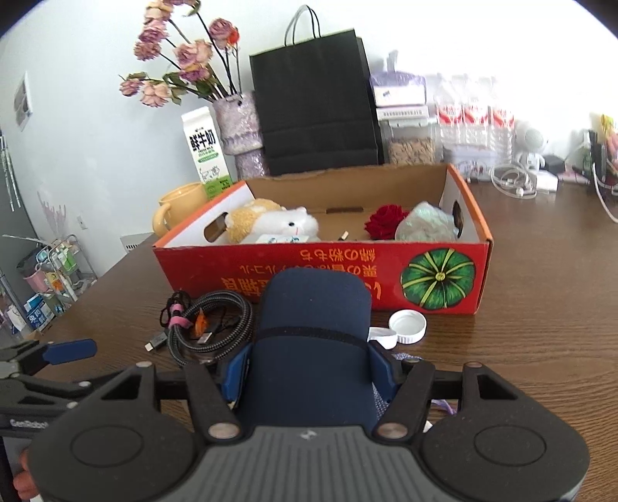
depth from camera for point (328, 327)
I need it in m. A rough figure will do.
That's 0.12m.
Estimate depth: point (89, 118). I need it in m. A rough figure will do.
It's 0.82m away.
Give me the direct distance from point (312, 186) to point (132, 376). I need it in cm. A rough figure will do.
Straight line: 40cm.
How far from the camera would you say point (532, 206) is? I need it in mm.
Approximately 358mm.
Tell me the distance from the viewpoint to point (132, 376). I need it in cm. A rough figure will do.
I'd estimate 7cm.
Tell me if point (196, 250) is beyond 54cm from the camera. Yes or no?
No
